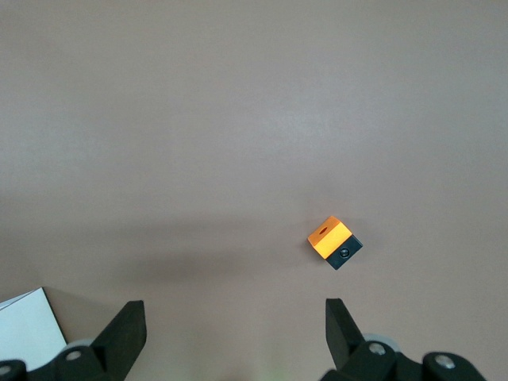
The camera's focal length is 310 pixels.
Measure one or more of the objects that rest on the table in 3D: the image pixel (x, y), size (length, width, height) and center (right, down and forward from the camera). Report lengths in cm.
orange and black block: [332, 240]; [7.3, 7.1, 7.8]; [15.6, 9.8, 61.3] cm

